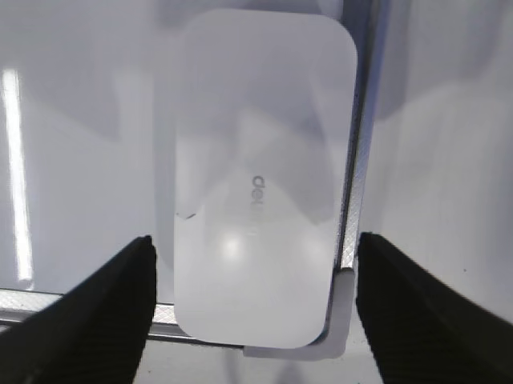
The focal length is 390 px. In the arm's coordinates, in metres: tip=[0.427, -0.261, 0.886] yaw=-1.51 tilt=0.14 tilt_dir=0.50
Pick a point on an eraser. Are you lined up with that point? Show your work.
Eraser: at (260, 184)
Where the gripper would land: (257, 223)
Offset right in the image ≈ 0.001 m
Offset up in the image ≈ 0.015 m
Image right, in the arm's axes = (cos(yaw), sin(yaw)) = (cos(-1.51), sin(-1.51)) = (0.061, -0.998)
Image up, in the arm's axes = (-sin(yaw), cos(yaw)) = (0.998, 0.061)
Move = offset right * image right + offset up * image up = 0.001 * (0.061, -0.998) + 0.015 * (0.998, 0.061) = (0.015, 0.000) m
New position = tip + move = (0.427, -0.261) + (0.015, 0.000) = (0.442, -0.261) m
Distance to move = sqrt(0.015^2 + 0.000^2) = 0.015 m
Lined up (within 0.02 m)? 0.015 < 0.02, so yes
